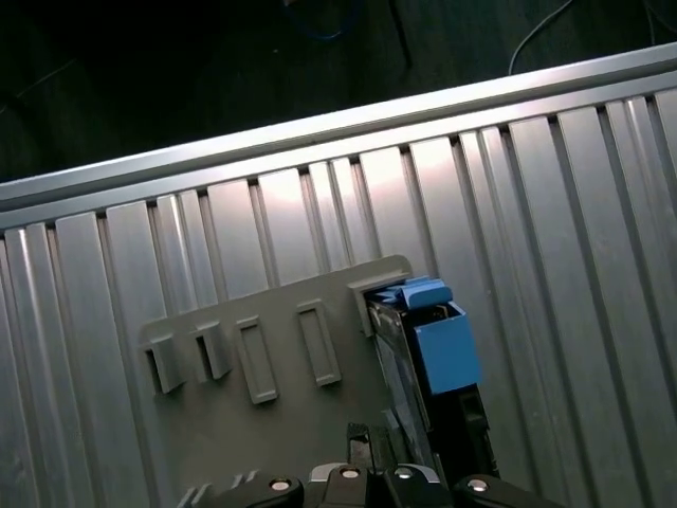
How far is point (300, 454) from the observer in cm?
30.2

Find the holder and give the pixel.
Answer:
(274, 392)

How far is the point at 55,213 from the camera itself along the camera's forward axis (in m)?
0.316

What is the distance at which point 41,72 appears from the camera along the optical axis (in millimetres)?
1181

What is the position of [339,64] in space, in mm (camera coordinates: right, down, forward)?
(0, -557, 1189)

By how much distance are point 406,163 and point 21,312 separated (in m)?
0.314

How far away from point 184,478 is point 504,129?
35.8cm

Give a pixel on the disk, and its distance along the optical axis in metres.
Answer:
(428, 356), 0.155 metres

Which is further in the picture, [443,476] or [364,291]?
[364,291]

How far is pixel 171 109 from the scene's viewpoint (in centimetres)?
117.6

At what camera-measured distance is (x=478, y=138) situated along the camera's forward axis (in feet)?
1.065

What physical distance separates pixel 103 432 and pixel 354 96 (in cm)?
108.0

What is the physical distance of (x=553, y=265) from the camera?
0.319 meters

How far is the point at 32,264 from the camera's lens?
0.314 meters

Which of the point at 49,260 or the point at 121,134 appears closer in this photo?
the point at 49,260

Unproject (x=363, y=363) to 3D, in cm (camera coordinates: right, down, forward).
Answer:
(1.8, 7.6, 30.4)

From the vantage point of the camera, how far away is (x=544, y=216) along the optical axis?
321 mm

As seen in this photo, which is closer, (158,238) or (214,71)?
(158,238)

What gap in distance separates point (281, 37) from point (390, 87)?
34.3 centimetres
